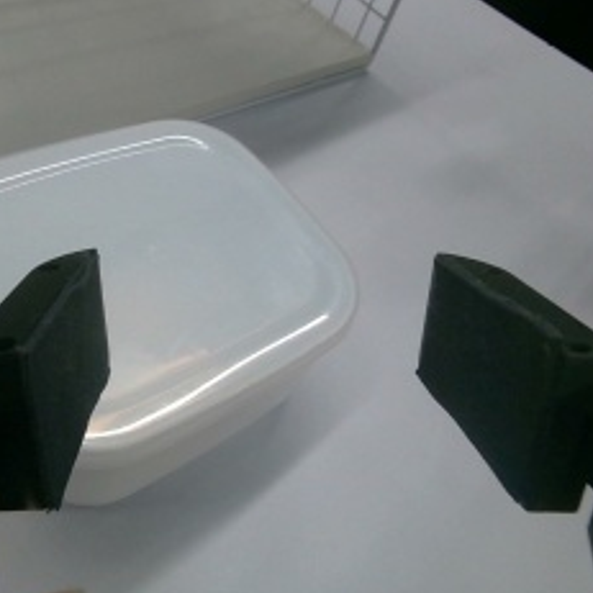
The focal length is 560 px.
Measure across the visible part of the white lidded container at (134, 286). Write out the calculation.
Actual span ≈ 11.8 cm
Opposite edges: (50, 147), (238, 429)
Span in the image = √((238 - 50)² + (429 - 147)²) = 339 px
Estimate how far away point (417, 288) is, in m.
0.286
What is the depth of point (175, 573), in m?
0.182
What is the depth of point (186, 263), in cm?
17.8
